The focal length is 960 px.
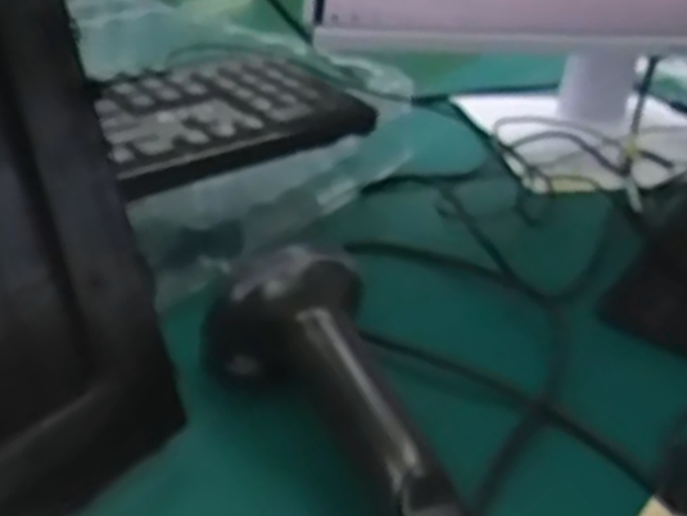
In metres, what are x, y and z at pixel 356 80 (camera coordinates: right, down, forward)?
(0.009, -0.130, 0.696)

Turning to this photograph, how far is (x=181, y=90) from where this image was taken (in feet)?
1.808

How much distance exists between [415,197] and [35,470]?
35.6 centimetres

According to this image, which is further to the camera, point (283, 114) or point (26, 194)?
point (283, 114)

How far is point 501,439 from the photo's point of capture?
0.451 m

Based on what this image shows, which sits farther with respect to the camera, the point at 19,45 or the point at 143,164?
the point at 143,164

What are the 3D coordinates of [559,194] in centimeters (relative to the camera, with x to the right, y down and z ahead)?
(14.2, -4.2, 63.9)

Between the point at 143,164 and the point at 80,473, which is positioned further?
the point at 143,164

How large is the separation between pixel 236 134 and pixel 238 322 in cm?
12.3

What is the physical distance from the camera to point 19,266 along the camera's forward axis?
34.8 cm

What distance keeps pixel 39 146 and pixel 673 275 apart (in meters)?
0.373

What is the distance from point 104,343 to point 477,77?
0.511 meters

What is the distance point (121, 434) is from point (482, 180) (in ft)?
1.174

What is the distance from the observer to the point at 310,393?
0.413 m

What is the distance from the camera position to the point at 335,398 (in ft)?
1.321

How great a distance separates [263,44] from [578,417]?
407 millimetres

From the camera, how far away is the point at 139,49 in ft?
2.558

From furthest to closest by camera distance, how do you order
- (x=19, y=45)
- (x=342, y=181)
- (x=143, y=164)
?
(x=342, y=181)
(x=143, y=164)
(x=19, y=45)

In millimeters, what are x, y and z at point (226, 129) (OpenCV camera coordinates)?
(-63, -70, 514)

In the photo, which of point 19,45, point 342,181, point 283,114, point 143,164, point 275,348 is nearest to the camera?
point 19,45

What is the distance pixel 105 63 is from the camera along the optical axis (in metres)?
0.789

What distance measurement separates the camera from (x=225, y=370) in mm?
451

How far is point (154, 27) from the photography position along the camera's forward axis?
0.769 meters
